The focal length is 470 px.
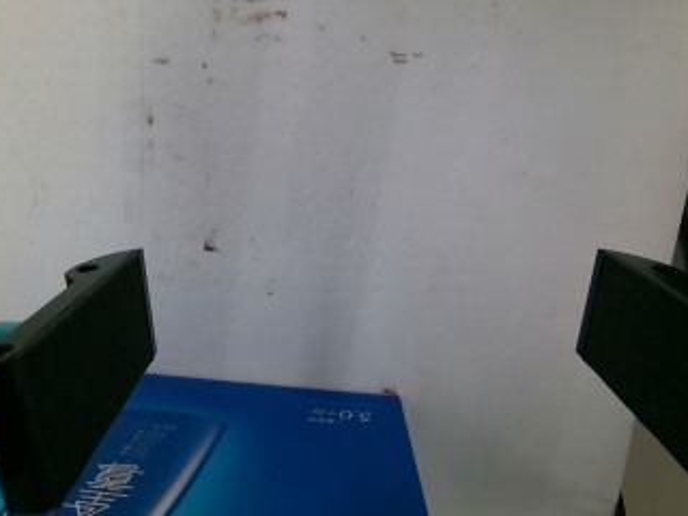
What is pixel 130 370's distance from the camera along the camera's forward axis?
90mm

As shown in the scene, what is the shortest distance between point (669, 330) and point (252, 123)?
0.221m

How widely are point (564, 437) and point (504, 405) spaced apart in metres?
0.044

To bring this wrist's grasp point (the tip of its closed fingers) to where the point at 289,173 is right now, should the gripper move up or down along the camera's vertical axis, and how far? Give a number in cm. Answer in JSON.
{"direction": "up", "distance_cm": 5.5}

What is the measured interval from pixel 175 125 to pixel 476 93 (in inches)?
6.48

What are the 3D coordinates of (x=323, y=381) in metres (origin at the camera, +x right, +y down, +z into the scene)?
(-0.013, 0.075, 0.282)

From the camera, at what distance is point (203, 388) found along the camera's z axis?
0.882 ft

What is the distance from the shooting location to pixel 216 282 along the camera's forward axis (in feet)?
0.888

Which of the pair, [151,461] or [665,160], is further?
[665,160]

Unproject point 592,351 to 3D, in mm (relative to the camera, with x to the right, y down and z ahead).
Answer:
(52, 20, 100)

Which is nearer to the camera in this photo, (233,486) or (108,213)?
(233,486)

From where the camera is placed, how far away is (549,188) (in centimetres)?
26.1

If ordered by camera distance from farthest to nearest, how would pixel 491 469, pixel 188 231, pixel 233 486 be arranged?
pixel 491 469
pixel 188 231
pixel 233 486

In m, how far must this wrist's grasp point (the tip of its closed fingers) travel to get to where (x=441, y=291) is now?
0.167

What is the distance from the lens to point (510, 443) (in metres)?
0.290

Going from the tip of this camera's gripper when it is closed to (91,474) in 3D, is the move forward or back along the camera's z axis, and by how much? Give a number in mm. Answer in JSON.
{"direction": "forward", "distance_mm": 70}

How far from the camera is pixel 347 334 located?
0.907 ft

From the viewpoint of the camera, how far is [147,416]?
0.760ft

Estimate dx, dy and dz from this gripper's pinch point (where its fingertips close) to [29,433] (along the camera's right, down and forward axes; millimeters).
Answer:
(-48, 16, -53)

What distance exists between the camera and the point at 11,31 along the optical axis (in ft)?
0.803

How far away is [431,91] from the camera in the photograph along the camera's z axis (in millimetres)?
251

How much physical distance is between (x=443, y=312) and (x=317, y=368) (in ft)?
0.270

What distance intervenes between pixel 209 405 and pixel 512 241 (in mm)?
191

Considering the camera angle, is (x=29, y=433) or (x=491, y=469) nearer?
(x=29, y=433)

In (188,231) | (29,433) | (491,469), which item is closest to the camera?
(29,433)

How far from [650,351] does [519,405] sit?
22.0 cm

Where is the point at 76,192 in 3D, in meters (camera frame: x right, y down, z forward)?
(-0.154, -0.038, 0.261)
